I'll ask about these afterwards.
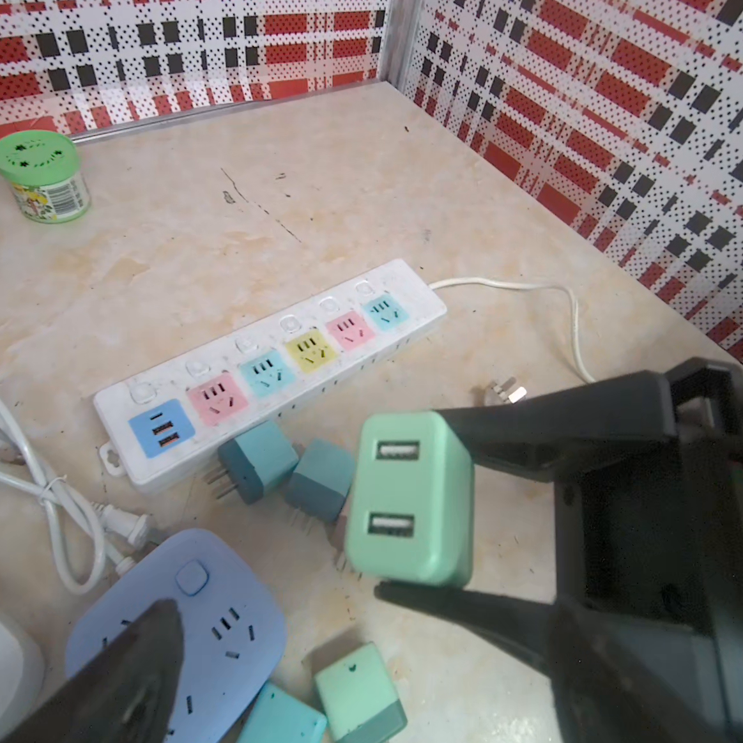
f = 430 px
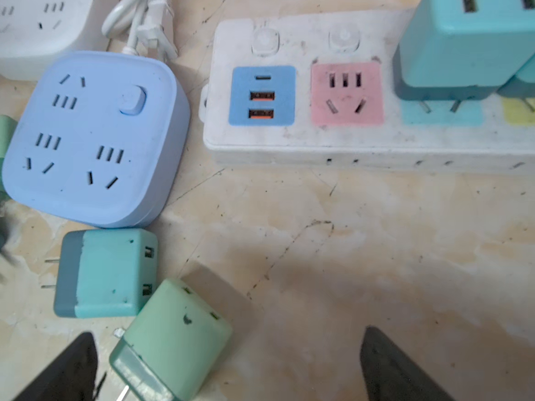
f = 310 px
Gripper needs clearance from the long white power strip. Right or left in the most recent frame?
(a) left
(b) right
(a)
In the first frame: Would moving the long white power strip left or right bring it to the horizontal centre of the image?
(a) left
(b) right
(b)
